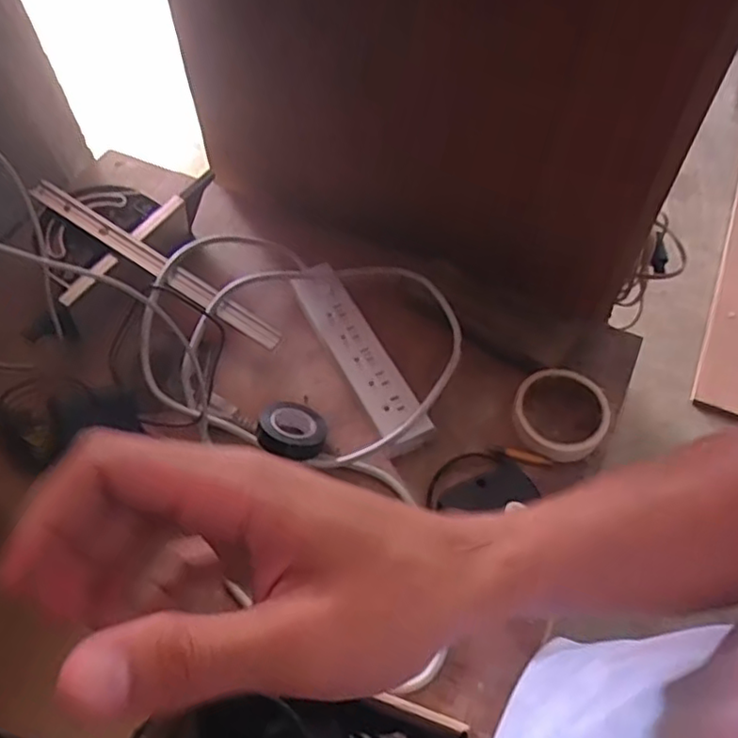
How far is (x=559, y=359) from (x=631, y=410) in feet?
3.402

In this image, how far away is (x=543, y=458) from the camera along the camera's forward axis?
0.625m

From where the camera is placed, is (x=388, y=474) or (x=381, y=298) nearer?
(x=388, y=474)

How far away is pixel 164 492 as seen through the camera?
0.200 m

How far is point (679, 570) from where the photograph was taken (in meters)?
0.298

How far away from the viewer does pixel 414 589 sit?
0.199 meters

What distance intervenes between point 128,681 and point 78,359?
602 mm

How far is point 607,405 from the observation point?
0.650 metres

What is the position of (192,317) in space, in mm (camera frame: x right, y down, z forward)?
(-177, -51, 663)

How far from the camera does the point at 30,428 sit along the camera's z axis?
24.29 inches

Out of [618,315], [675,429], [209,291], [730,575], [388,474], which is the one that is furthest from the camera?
[675,429]

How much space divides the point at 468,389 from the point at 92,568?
0.513 metres

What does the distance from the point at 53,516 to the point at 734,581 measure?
11.61 inches

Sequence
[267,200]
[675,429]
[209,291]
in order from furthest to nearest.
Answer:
[675,429] > [267,200] > [209,291]

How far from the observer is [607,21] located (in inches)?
19.39

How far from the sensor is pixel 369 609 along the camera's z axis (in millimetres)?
189

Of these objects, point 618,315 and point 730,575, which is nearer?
point 730,575

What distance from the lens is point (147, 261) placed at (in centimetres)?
70.0

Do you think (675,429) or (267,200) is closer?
(267,200)

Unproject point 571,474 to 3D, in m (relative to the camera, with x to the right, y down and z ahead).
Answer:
(0.190, 0.099, 0.620)

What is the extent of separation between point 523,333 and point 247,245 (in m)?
0.326

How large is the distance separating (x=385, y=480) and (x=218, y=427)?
0.537ft

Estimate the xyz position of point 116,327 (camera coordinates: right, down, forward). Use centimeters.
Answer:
(-27.1, -4.5, 70.8)
